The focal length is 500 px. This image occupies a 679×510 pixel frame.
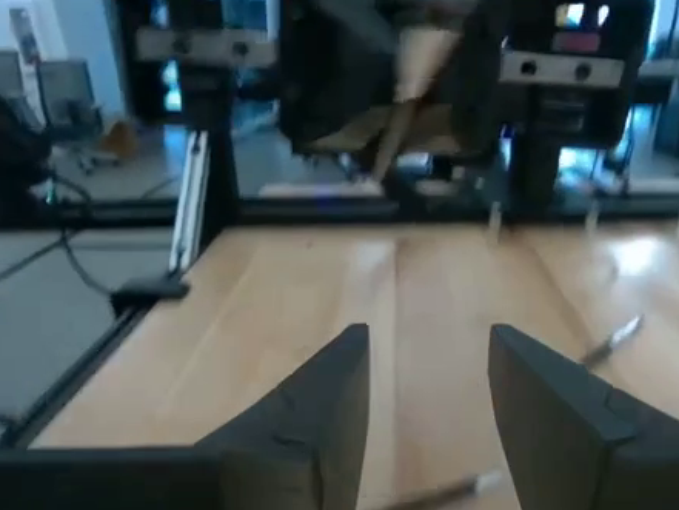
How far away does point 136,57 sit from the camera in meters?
0.18

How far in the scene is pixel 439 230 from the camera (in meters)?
0.55

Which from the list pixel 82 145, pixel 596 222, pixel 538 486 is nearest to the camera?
pixel 538 486

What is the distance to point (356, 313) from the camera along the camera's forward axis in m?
0.39

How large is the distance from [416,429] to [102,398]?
0.19 metres

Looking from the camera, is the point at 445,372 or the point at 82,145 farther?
the point at 82,145

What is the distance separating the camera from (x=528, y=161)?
0.53 metres

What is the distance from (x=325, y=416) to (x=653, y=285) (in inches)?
16.83

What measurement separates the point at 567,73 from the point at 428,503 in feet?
0.62

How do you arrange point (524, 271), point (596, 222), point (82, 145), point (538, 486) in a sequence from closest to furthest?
point (538, 486) < point (524, 271) < point (596, 222) < point (82, 145)

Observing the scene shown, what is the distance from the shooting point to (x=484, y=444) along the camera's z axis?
0.827 feet

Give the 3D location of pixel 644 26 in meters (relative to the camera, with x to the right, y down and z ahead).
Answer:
(0.106, -0.079, 0.163)

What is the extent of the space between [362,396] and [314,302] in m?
0.33

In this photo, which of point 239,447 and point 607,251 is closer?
point 239,447

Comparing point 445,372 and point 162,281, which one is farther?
point 162,281

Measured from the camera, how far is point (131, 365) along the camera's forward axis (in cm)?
34.5

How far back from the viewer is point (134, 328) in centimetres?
38.9

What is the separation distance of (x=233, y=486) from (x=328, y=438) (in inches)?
1.06

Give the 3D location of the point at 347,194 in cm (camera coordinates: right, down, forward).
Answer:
(1.1, -7.5, 62.3)

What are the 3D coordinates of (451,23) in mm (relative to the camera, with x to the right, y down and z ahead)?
(35, -72, 153)

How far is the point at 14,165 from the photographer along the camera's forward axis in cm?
58.8

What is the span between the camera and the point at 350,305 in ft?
1.32

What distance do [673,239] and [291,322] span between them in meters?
0.40
